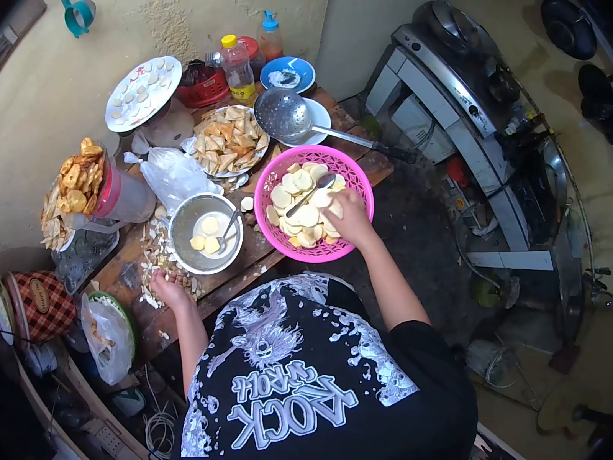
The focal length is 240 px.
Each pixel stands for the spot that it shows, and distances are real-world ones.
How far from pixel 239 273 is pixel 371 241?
330 millimetres

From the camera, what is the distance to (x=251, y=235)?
576 millimetres

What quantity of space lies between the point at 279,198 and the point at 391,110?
4.655ft

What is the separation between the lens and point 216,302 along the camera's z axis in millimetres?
558

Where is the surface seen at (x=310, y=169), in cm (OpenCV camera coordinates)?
(1.0, -15.0, 57.2)

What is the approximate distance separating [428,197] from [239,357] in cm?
156.9

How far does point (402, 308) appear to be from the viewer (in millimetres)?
369

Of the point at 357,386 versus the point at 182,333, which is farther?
the point at 182,333

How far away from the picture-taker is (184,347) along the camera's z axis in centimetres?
37.2

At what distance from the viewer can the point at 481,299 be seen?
1.359 metres

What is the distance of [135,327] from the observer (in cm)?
52.4

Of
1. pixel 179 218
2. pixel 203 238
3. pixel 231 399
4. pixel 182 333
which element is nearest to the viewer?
pixel 231 399

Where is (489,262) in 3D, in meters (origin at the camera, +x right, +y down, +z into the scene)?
(1.279, 0.226, 1.267)

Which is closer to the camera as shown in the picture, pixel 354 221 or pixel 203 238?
pixel 354 221

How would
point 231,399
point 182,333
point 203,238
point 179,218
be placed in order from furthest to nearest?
1. point 203,238
2. point 179,218
3. point 182,333
4. point 231,399

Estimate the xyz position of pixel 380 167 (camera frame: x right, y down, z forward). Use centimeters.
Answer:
(20.8, -17.5, 62.2)

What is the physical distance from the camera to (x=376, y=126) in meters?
1.170

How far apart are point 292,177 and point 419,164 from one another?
4.198 ft

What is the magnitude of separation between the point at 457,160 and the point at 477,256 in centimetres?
71.2

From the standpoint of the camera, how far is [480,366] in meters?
1.180

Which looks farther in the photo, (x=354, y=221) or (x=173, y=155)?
(x=173, y=155)

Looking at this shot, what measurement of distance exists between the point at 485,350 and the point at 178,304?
207.5 centimetres

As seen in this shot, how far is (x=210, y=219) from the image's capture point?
1.819ft
